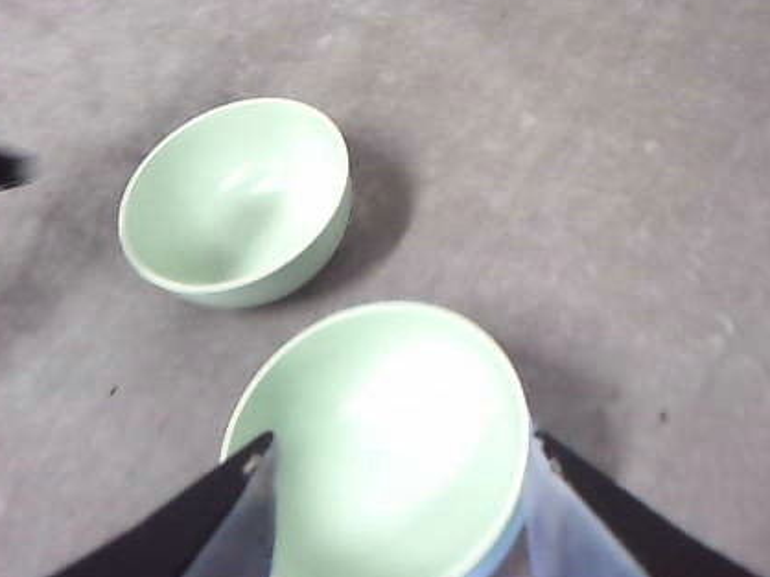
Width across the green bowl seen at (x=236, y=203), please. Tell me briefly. About 13.4 centimeters.
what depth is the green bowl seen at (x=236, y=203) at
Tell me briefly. Close to 51.6 centimeters.
